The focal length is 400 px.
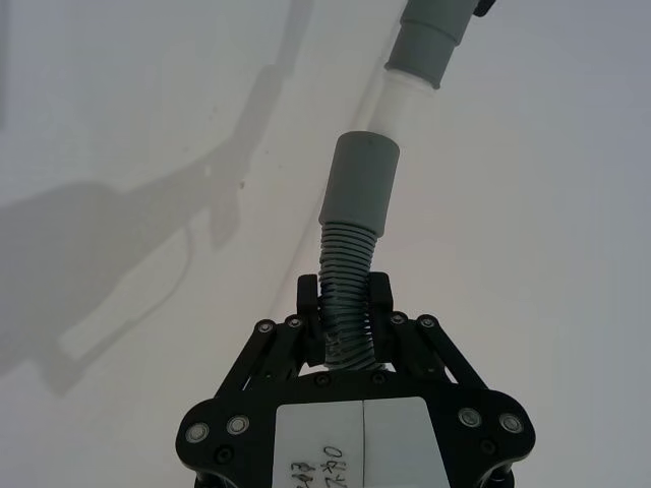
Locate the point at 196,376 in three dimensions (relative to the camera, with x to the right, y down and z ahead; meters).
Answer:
(-0.067, 0.068, 0.205)

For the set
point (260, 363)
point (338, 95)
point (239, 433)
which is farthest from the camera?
point (338, 95)

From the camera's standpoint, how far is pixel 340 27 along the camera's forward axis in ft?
0.59

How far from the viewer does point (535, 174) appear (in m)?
0.35

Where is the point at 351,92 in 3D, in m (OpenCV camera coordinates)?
(0.012, -0.078, 0.203)

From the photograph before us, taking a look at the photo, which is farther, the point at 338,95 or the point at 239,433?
the point at 338,95

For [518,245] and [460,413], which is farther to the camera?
[518,245]

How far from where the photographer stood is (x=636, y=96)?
1.113 feet

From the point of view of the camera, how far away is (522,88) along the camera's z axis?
34.0cm

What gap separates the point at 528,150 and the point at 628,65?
112mm

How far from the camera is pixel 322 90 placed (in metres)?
0.19

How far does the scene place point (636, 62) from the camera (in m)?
0.34

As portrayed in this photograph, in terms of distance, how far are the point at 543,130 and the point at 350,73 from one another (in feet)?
0.76

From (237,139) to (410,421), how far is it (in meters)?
0.12

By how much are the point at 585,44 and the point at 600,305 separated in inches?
8.90

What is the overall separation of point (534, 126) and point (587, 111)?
0.157ft

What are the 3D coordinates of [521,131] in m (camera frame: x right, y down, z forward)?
(0.168, -0.098, 0.345)

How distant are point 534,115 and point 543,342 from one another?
19.8cm

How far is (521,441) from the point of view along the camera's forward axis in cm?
9.7

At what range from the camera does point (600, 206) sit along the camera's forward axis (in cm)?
33.3

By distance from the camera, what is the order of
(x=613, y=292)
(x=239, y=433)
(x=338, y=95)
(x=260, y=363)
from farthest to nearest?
(x=613, y=292) > (x=338, y=95) > (x=260, y=363) > (x=239, y=433)

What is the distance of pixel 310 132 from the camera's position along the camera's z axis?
0.19 meters

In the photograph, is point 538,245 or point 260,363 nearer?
point 260,363
